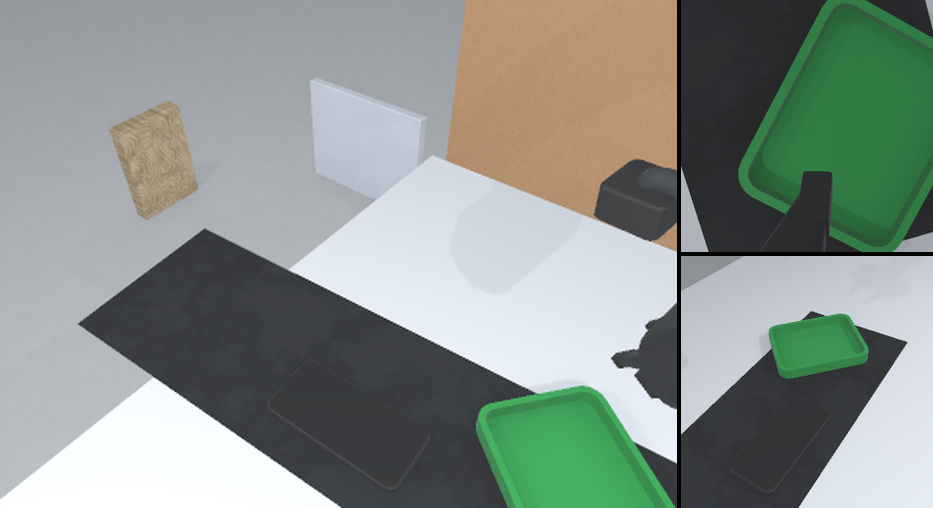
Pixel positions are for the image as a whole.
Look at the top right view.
Query: Range to the tray at 863,122?
Result: About 30.6 cm from the camera.
Query: How far does the camera sit from the spot at 683,3?
Result: Approximately 30.8 cm.
Query: The spot at 932,200 — depth?
Result: The spot at 932,200 sits about 31.2 cm away.
